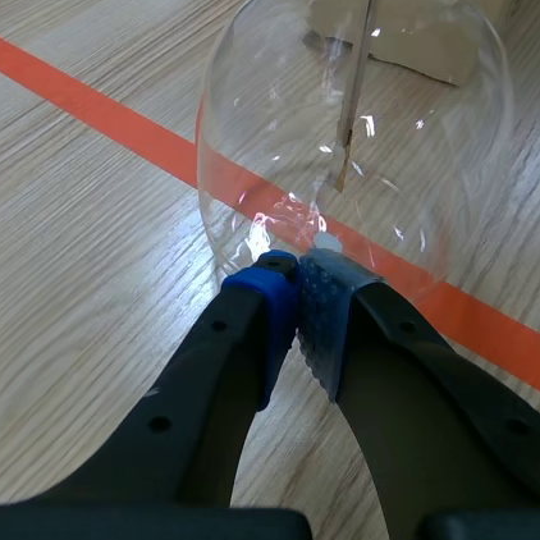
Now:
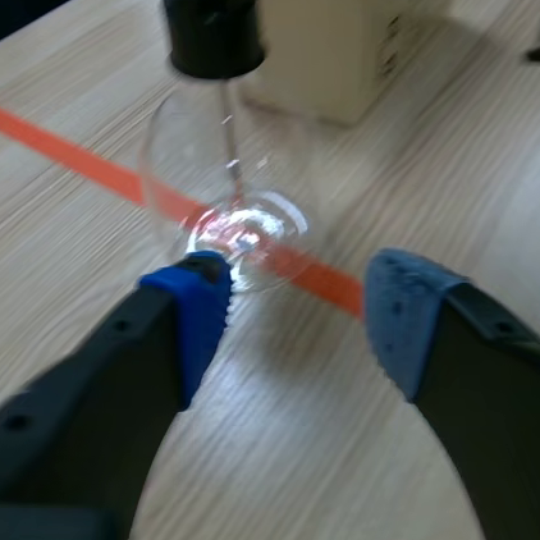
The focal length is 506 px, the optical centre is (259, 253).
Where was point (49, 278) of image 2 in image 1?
[30, 274]
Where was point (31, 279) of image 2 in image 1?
[2, 274]
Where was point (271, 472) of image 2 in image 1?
out of view
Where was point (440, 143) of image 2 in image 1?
out of view
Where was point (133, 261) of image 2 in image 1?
[159, 257]
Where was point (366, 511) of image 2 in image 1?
out of view
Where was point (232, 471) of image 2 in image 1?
out of view
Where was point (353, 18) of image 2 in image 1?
out of view
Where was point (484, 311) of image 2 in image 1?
on the gripper
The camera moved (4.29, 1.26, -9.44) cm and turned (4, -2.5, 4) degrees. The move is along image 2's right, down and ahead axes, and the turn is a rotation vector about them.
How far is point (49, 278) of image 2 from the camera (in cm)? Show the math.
Same point in image 1: (30, 274)
Lens distortion: small
Corrected for the turn = (30, 274) rotated by (-4, 2.5, -4) degrees = (58, 324)
Disparity in y = 324 - 278 = 46 px
Pixels from centre = 324 - 253 = 71 px
Depth = (focal length * move down - pixels from centre * move ahead) / disparity = (506 * 1.26 - 71 * (-9.44)) / 46 = (637.56 - (-670.24)) / 46 = 1307.8 / 46 = 28.4 cm
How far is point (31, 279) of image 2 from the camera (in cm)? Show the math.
Same point in image 1: (2, 274)
Lens distortion: small
Corrected for the turn = (2, 274) rotated by (-4, 2.5, -4) degrees = (31, 326)
Disparity in y = 326 - 279 = 47 px
Pixels from centre = 326 - 253 = 73 px
Depth = (focal length * move down - pixels from centre * move ahead) / disparity = (506 * 1.26 - 73 * (-9.44)) / 47 = (637.56 - (-689.12)) / 47 = 1326.68 / 47 = 28.2 cm
